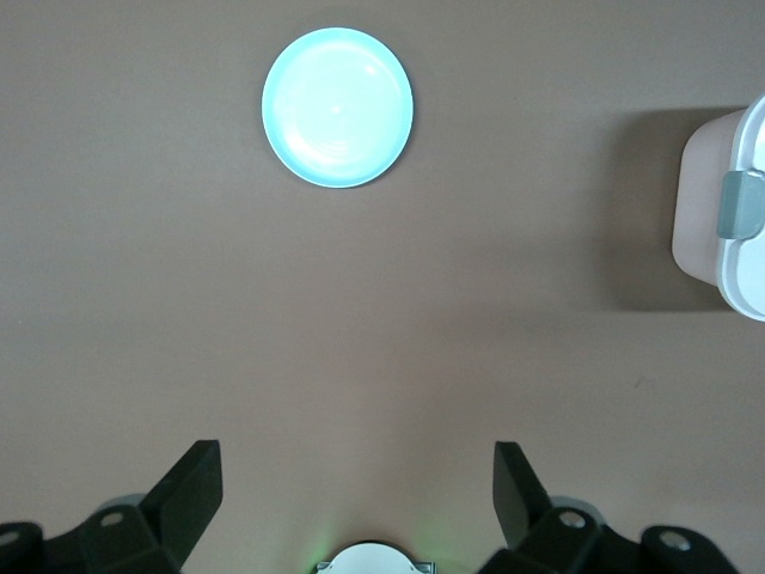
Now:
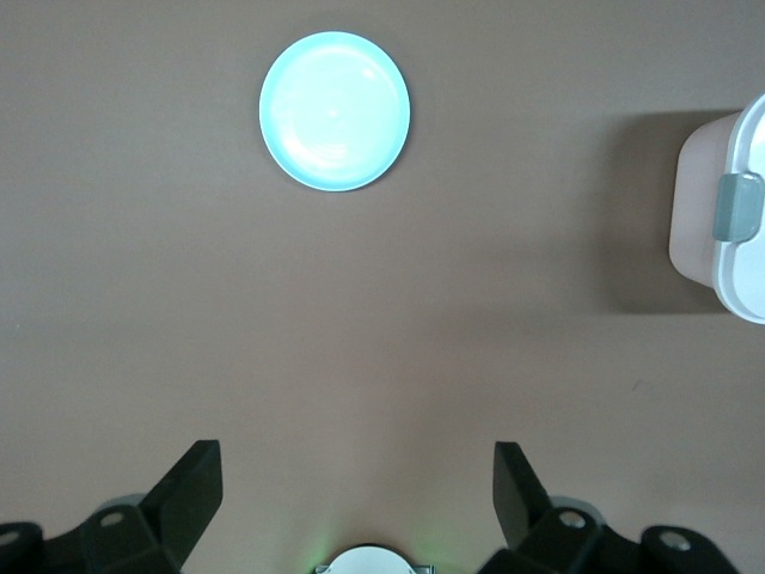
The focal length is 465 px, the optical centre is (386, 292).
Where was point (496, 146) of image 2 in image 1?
[499, 143]
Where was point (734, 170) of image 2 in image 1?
[739, 167]
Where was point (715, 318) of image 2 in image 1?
[718, 316]
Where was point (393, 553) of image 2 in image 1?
[395, 549]
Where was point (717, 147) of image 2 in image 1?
[722, 144]
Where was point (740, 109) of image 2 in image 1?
[745, 106]
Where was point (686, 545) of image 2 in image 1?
on the gripper
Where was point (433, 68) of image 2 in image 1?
[436, 65]
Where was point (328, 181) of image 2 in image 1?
[330, 177]
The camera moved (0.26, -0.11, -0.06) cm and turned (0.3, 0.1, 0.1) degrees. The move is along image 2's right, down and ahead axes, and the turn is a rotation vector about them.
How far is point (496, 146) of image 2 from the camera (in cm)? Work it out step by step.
Match in image 1: (499, 143)
Lens distortion: small
With the camera's turn undone = (499, 143) rotated by (-0.3, -0.1, -0.1) degrees = (498, 146)
Shift in x = 498 - 496 = 2 px, too small to triangulate
Estimated depth ≈ 58.3 cm
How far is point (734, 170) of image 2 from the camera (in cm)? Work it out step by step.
Match in image 1: (739, 167)
Lens distortion: small
With the camera's turn undone = (739, 167) rotated by (-0.3, -0.1, -0.1) degrees = (737, 169)
Shift in x = 737 - 734 = 3 px, too small to triangulate
Estimated depth ≈ 44.1 cm
